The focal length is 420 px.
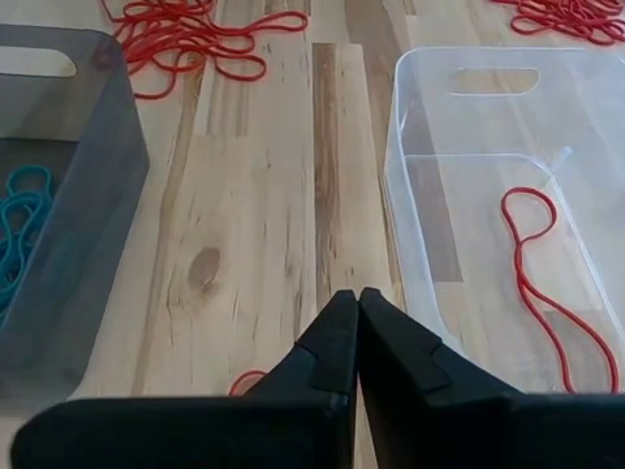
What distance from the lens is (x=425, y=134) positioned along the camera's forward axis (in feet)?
1.02

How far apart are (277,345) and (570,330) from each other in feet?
0.54

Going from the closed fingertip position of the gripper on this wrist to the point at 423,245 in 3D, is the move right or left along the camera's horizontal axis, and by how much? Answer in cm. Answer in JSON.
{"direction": "right", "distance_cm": 5.6}

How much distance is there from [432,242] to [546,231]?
76 millimetres

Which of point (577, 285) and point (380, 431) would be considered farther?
point (577, 285)

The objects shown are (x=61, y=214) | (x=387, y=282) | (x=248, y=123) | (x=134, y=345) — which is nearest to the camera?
(x=61, y=214)

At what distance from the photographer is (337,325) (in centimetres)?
8.0

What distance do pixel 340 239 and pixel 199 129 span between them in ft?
0.44

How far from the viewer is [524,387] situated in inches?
8.54

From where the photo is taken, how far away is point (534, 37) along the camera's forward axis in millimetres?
385

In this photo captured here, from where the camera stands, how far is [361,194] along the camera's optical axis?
0.921ft

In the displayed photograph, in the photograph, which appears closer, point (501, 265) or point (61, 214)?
point (61, 214)

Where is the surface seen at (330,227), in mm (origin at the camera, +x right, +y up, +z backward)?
(11, 4, -267)

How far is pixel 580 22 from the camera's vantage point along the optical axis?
1.297 ft

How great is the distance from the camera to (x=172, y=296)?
0.24 metres

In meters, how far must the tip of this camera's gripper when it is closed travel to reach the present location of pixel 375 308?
0.02

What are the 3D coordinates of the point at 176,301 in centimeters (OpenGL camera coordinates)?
(-7.6, -3.7, -23.7)

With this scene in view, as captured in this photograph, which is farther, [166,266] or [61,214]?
[166,266]

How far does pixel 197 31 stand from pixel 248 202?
0.19 meters

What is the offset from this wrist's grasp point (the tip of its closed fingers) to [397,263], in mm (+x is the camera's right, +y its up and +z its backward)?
(39, 1, -146)

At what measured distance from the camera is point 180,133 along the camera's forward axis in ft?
1.00

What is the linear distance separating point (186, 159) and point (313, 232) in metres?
0.10

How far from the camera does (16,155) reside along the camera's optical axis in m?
0.28

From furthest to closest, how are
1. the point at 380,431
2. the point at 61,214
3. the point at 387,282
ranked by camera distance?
the point at 387,282 → the point at 61,214 → the point at 380,431

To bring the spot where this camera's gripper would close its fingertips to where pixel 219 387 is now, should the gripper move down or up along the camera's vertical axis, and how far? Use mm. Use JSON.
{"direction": "down", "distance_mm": 58}

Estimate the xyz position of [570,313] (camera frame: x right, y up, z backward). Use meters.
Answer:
(0.149, -0.045, -0.238)

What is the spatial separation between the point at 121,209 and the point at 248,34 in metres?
0.21
